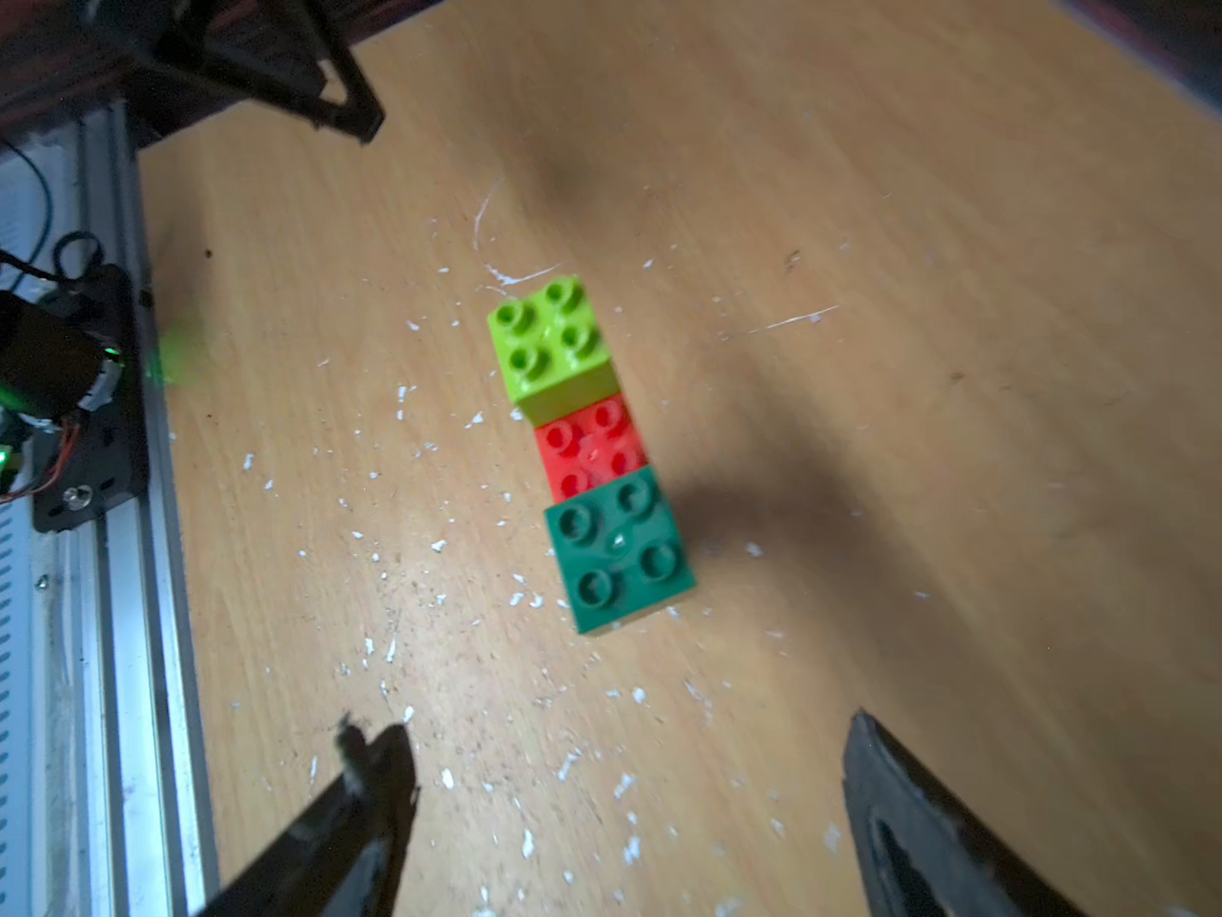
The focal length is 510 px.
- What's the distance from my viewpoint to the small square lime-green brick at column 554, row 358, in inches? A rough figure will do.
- 6 inches
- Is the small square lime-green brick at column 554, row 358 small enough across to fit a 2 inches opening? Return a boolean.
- True
